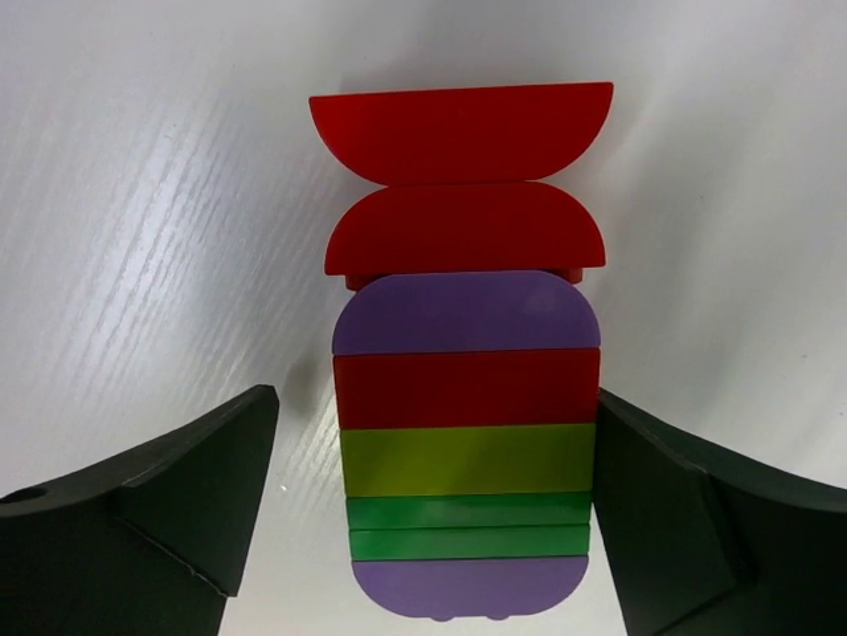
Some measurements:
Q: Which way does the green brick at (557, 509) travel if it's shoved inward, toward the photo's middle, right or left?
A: Left
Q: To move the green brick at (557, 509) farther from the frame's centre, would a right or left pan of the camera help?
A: Left
